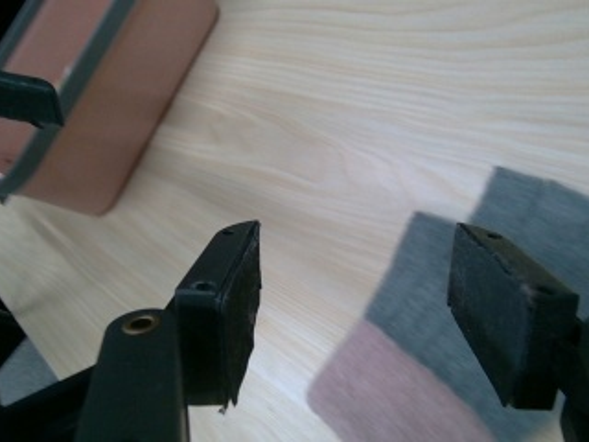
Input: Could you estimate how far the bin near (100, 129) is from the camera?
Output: It's about 34.9 cm away.
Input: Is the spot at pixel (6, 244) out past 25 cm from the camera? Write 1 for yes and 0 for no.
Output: 1
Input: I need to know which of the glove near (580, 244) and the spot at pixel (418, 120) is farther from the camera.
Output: The spot at pixel (418, 120) is further away.
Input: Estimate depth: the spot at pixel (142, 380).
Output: It's 5.6 cm away.
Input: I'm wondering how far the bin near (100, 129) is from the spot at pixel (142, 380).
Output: Around 34.1 cm, point to point.
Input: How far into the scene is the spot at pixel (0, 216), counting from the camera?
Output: Estimated at 51.4 cm.
